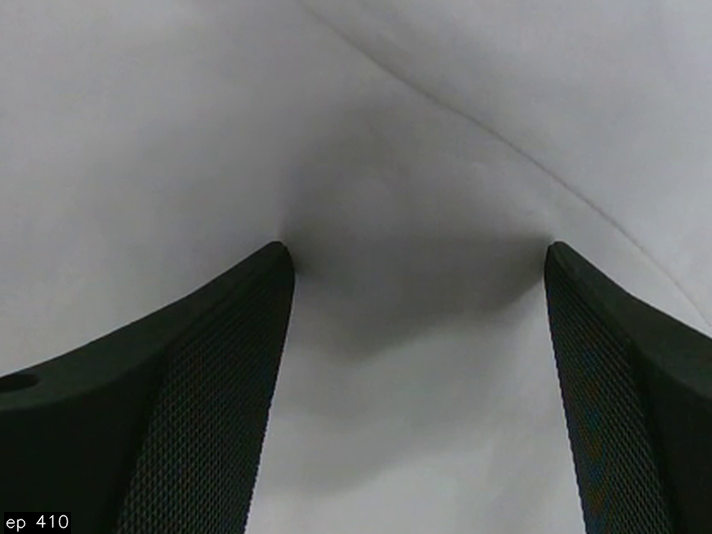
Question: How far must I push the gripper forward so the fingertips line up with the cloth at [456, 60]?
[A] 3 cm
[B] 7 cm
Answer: [A]

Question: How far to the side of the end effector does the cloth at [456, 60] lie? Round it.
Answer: 1 cm right

